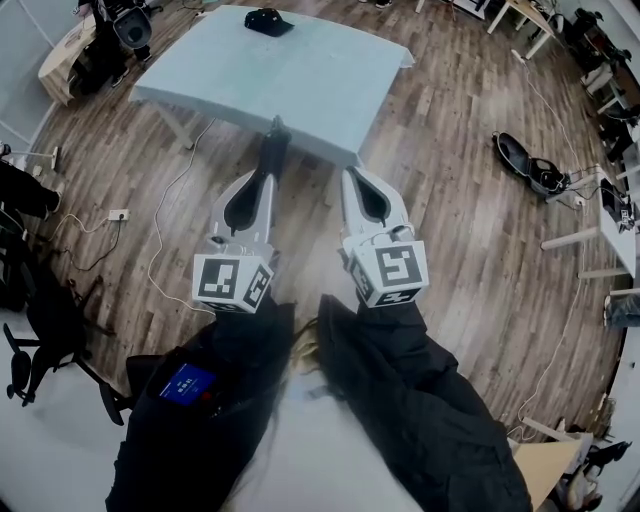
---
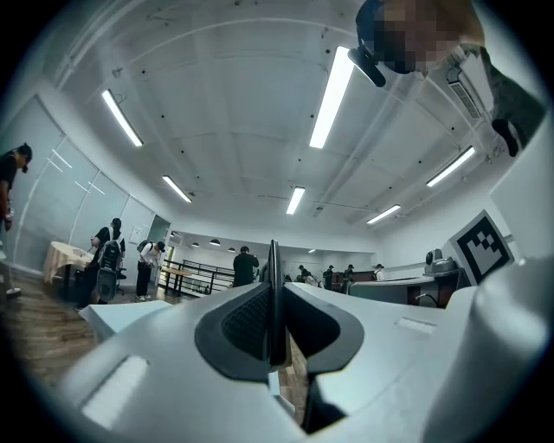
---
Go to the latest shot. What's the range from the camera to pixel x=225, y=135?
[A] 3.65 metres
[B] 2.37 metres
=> B
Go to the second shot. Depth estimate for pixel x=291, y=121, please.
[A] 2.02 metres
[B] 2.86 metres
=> A
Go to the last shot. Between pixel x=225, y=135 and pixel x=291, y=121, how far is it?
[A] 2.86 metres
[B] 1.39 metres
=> B
